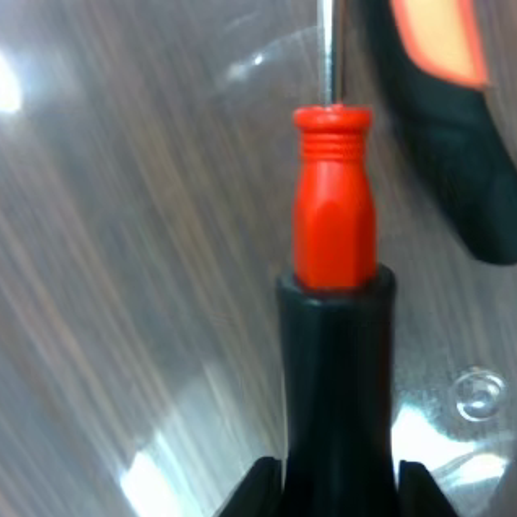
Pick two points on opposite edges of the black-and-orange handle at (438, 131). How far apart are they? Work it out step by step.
True size: about 1.4 cm
Edges: (405, 142), (490, 115)
Size in the image = sqrt((490 - 405)^2 + (142 - 115)^2) = 89 px
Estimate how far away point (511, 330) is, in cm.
10.4
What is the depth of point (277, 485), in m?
0.085
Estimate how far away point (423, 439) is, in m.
0.113
